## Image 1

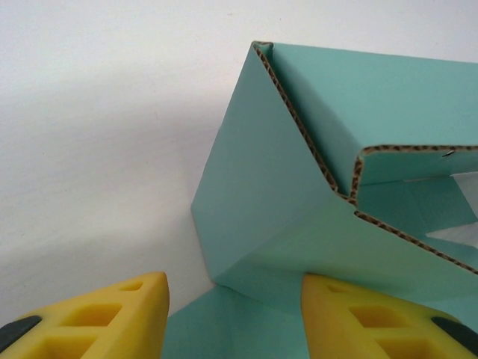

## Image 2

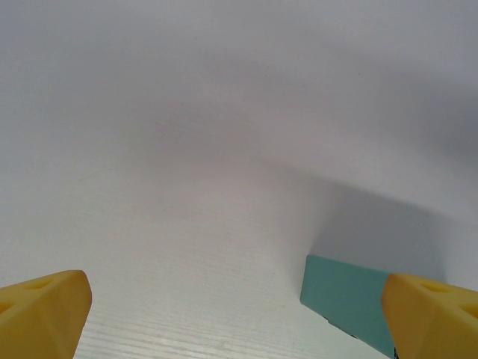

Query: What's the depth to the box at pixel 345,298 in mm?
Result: ~178mm
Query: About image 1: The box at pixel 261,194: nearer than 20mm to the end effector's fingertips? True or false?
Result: False
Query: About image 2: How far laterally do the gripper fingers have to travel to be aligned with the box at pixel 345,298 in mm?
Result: 64mm to the right
